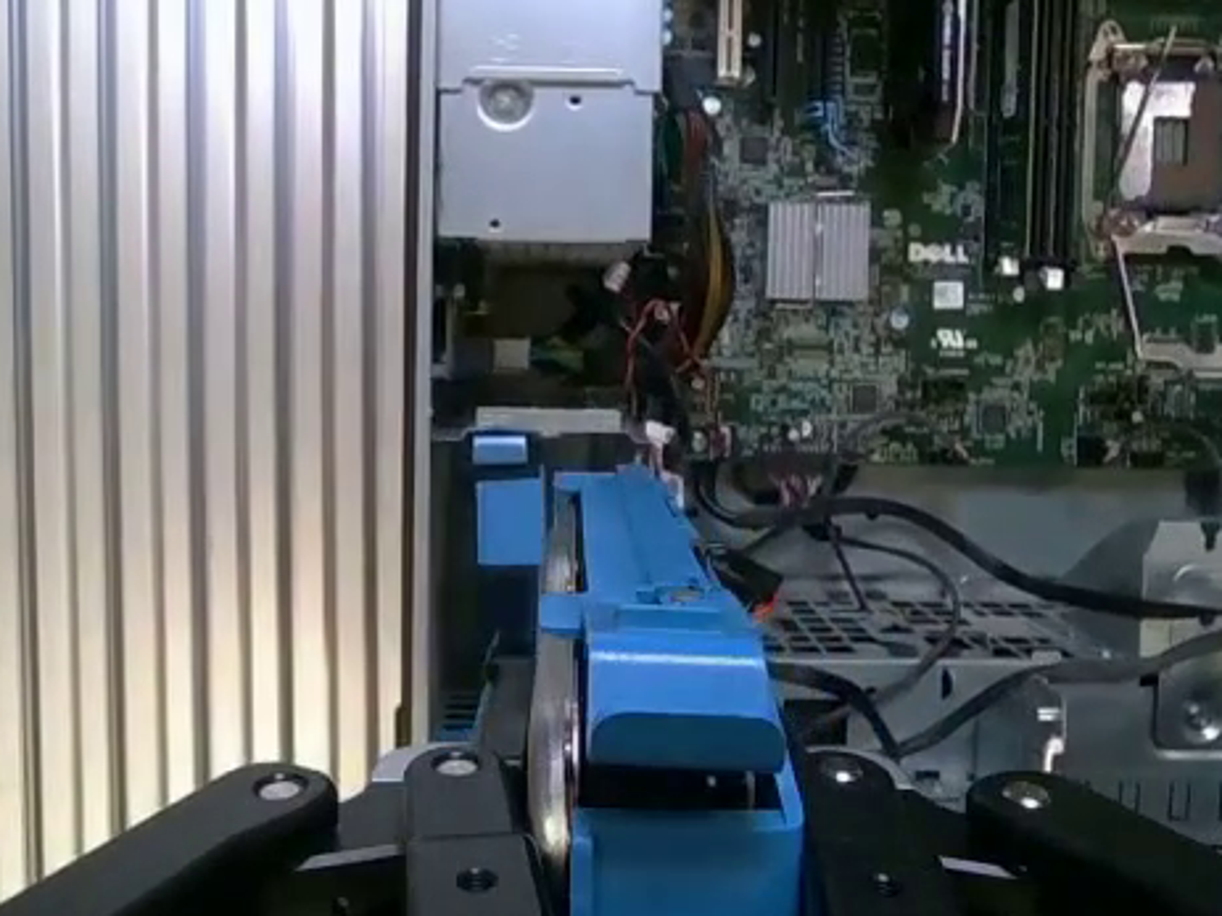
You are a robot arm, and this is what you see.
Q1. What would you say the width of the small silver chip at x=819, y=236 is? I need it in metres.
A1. 0.044

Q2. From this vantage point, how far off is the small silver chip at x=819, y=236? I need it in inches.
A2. 17.8

